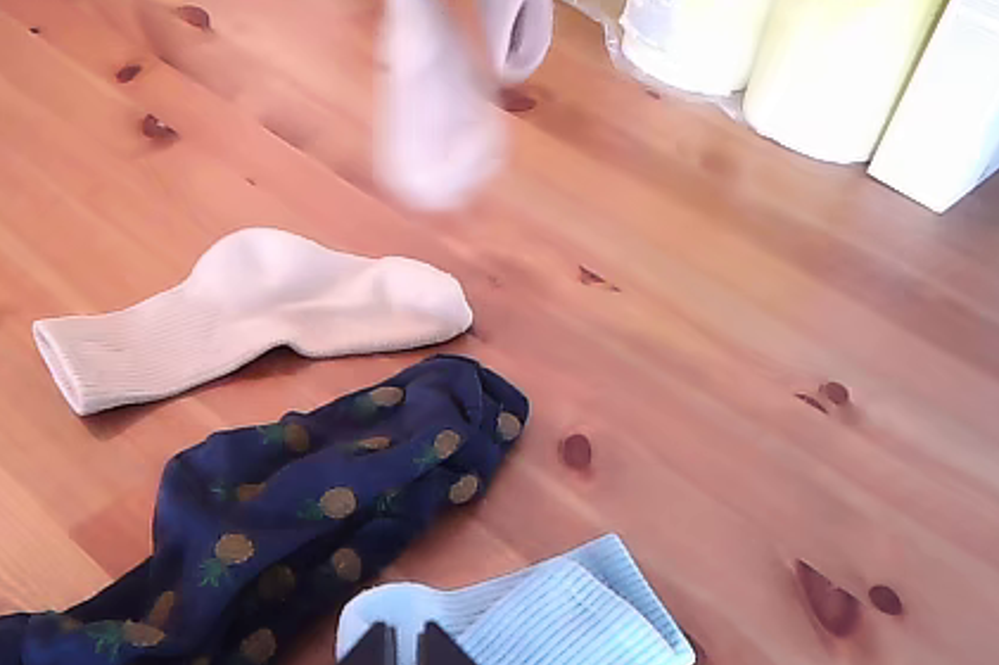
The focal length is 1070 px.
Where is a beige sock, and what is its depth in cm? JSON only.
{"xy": [264, 288], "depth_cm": 56.3}
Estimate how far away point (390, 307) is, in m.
0.563
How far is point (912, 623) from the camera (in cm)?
46.8
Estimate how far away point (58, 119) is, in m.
0.692
